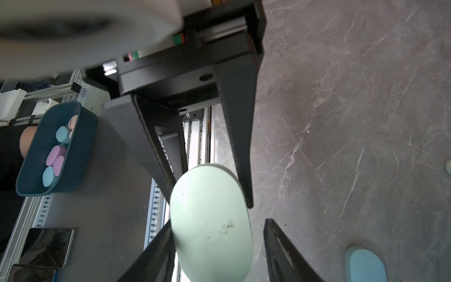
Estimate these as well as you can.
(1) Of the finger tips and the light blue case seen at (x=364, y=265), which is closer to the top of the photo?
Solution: The finger tips.
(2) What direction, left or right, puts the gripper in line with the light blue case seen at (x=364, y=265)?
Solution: Right.
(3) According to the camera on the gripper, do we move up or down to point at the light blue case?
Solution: Down.
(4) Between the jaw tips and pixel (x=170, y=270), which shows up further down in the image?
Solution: Pixel (x=170, y=270).
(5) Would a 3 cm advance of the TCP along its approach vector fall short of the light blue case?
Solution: Yes.
